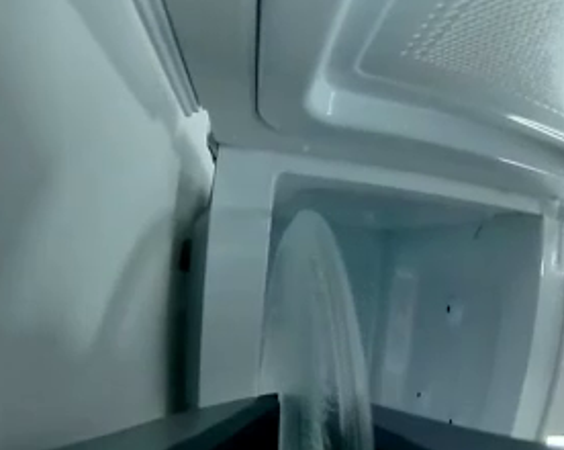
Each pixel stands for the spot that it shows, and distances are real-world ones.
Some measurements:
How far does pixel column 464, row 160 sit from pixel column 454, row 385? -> I get 0.231 metres.
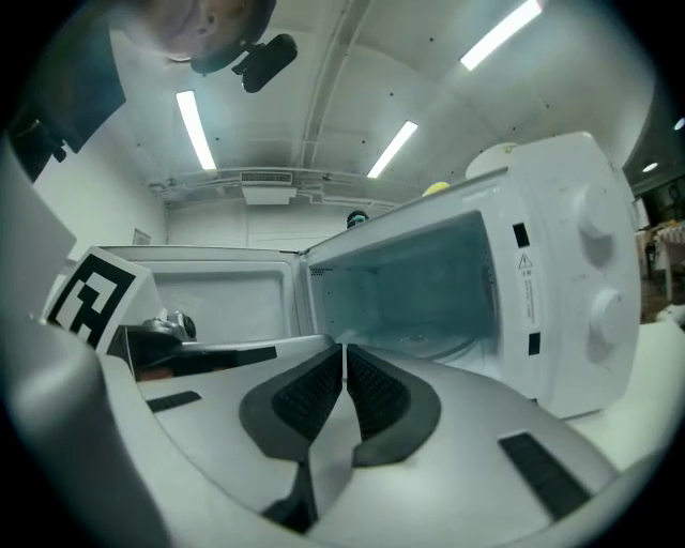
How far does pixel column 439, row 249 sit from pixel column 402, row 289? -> I get 0.145 metres.
